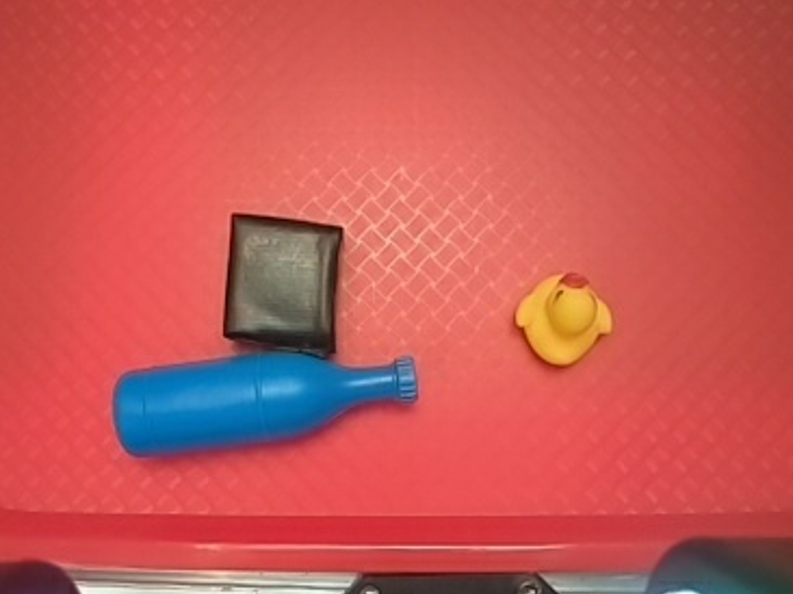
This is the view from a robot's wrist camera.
Input: Suppose this picture is shown in an ordinary, unmirrored preview. Does the blue toy bottle at <248, 399> appear on the left or right side of the yellow duck at <562, 319>?
Output: Left
Input: Would light from a torch held at the blue toy bottle at <248, 399> have to travel right or left across the picture to reach the yellow duck at <562, 319>?
Output: Right
